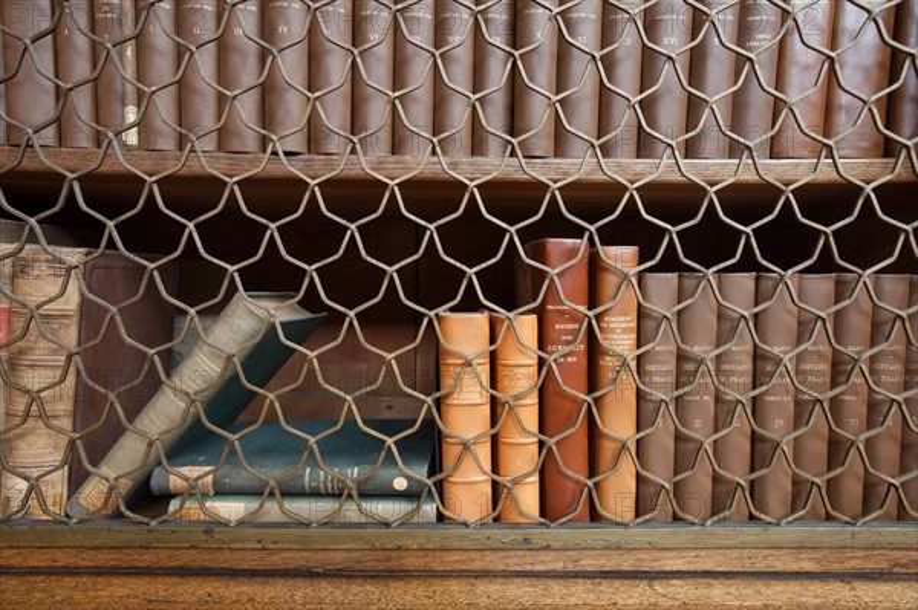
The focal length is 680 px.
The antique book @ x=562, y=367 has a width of 3.2 cm.
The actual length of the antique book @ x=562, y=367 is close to 22.6 cm.
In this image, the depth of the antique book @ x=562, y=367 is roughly 54.6 cm.
